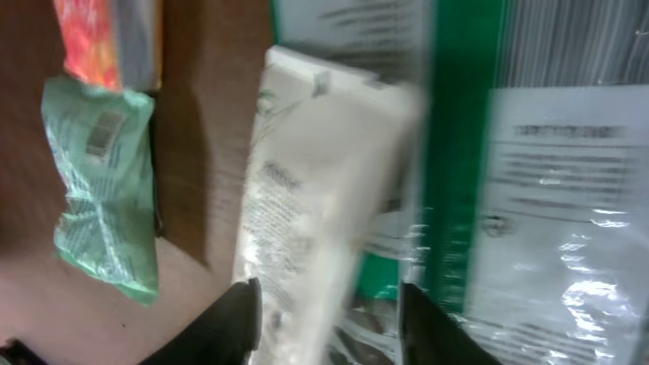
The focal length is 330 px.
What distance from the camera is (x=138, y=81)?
0.516 feet

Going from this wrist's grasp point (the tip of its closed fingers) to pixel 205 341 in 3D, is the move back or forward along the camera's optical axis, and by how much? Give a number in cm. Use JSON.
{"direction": "back", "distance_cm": 3.2}

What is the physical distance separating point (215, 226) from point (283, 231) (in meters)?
0.095

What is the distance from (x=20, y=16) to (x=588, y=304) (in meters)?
0.338

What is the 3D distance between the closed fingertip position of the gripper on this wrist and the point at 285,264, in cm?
2.1

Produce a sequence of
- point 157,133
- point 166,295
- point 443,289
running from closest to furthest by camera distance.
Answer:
point 443,289 < point 157,133 < point 166,295

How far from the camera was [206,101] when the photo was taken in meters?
0.167

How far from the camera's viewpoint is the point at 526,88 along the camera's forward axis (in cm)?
10.2

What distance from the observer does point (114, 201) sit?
0.170 meters

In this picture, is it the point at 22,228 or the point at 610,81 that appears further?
the point at 22,228

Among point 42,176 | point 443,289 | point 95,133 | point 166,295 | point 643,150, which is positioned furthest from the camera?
point 42,176

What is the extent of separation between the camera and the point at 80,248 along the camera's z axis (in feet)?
0.637

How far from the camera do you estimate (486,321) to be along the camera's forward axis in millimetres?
114

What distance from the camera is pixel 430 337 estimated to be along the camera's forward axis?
0.069 m

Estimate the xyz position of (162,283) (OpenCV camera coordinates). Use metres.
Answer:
(-0.113, 0.073, 0.233)

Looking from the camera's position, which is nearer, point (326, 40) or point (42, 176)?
point (326, 40)

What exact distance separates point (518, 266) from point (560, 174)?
32mm

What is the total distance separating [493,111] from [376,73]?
3.8cm

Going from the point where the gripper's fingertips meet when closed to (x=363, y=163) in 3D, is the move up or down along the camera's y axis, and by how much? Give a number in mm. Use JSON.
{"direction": "up", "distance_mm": 40}

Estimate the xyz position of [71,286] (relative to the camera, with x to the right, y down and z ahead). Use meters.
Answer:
(-0.233, 0.098, 0.304)

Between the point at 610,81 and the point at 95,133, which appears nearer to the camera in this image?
the point at 610,81

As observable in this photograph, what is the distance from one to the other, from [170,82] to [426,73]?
0.134m

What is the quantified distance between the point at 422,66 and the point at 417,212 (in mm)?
47

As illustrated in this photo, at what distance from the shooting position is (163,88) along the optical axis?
0.177 metres

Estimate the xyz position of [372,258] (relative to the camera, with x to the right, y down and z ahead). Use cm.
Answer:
(1.9, 2.9, 12.3)

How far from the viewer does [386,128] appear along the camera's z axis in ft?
0.314

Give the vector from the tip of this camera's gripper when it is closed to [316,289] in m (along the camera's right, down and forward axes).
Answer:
(-0.001, 0.000, 0.013)
